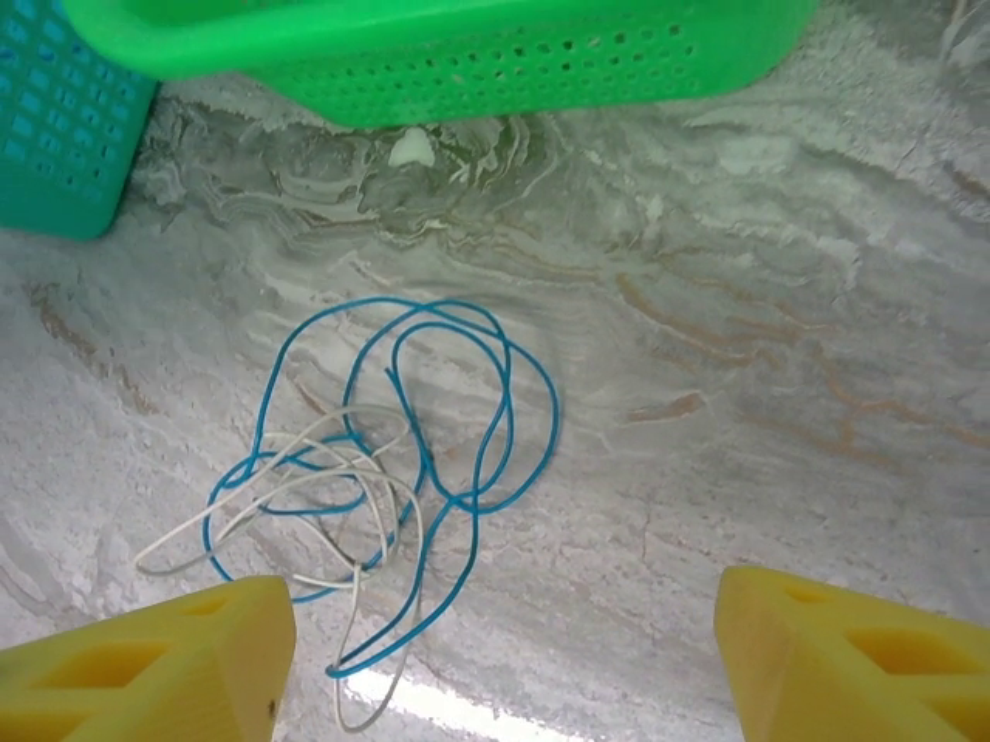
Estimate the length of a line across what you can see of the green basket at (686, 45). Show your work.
Physical size ≈ 20.0 cm
Edges: (122, 64), (775, 64)
Apparent size = 775 - 122 = 653 px
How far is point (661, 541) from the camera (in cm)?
19.1
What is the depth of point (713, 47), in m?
0.171
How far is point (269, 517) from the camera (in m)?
0.240
